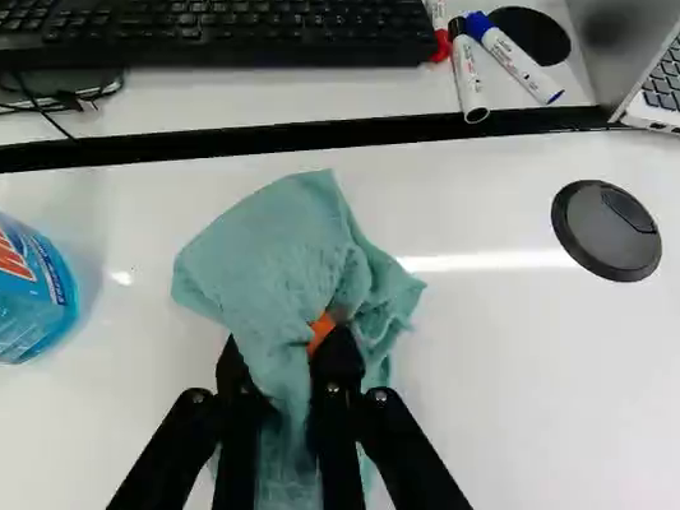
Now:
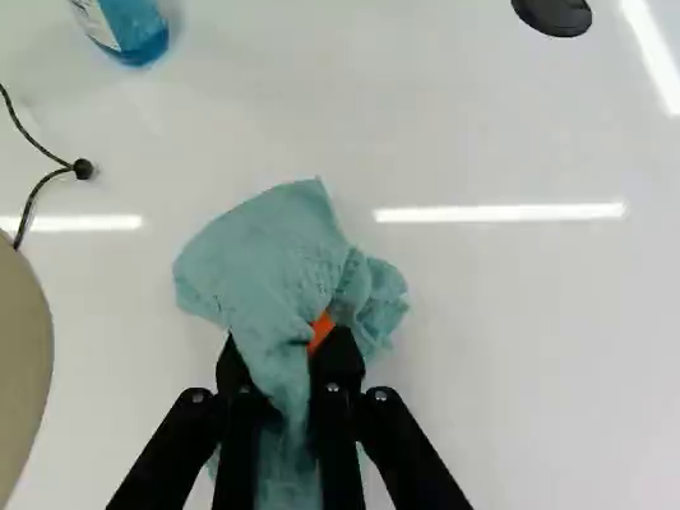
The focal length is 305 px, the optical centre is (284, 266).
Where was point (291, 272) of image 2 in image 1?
moved
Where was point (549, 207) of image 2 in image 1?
out of view
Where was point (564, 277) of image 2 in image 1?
out of view
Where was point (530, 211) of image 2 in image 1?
out of view
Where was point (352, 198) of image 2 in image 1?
out of view
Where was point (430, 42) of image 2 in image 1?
[448, 305]
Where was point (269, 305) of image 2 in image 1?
moved
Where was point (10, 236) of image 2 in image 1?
out of view
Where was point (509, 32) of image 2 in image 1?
[556, 280]
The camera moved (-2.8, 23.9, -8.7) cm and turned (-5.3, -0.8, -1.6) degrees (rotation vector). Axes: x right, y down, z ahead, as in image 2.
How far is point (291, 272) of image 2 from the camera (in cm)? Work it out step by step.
Same point in image 1: it moved, so can't triangulate
Depth by eye: about 11.8 cm
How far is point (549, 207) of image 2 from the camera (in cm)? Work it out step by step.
Same point in image 1: out of view, so can't triangulate
Depth by eye: about 25.7 cm
